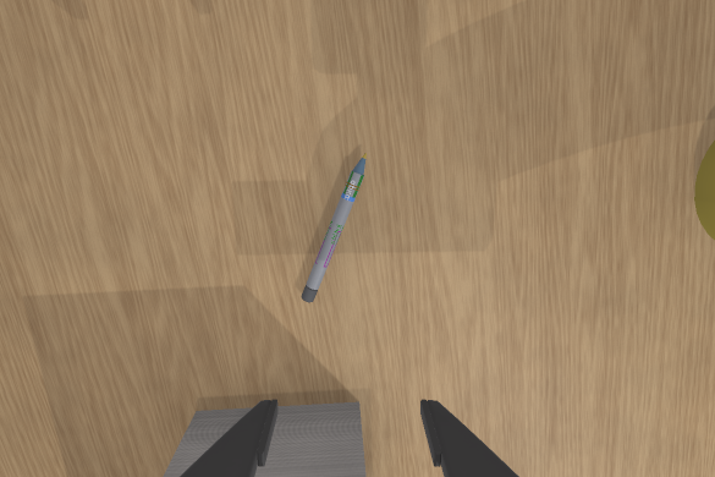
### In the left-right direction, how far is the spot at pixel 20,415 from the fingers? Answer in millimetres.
210 millimetres to the left

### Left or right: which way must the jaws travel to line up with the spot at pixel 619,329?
right

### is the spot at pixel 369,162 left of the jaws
nope

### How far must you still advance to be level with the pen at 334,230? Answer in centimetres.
10.4 centimetres

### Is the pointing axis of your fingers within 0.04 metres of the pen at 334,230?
yep

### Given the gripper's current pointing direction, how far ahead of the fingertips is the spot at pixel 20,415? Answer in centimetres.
10.5 centimetres

